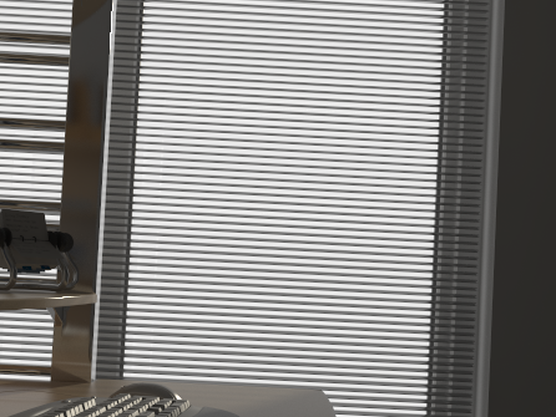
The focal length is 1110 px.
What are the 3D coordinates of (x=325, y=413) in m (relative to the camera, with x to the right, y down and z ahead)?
(0.07, 0.32, 1.70)

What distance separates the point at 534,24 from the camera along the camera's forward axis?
290cm

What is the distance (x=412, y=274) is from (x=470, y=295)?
7.3 inches

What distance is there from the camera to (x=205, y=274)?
2888mm

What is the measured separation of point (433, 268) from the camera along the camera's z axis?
9.98 ft

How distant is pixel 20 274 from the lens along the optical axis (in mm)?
2853

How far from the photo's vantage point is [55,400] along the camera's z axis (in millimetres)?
1670

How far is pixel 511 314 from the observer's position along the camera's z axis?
9.39 ft

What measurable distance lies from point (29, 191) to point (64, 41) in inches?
36.9

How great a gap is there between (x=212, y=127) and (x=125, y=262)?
1.47 ft

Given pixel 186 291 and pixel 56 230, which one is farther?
pixel 186 291

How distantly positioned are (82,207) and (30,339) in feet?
3.67

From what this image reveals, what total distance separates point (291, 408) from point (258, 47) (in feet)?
4.99

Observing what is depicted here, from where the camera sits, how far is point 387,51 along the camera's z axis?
9.75 feet

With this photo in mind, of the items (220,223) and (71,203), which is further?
(220,223)

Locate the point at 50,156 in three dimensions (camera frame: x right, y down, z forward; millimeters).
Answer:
(-622, -143, 2999)

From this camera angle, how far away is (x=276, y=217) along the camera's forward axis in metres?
2.91

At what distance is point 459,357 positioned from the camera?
2909mm

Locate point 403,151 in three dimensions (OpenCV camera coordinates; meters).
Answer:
(0.34, -0.16, 3.05)

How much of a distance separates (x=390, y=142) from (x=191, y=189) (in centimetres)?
58

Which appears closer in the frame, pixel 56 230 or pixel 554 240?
pixel 56 230
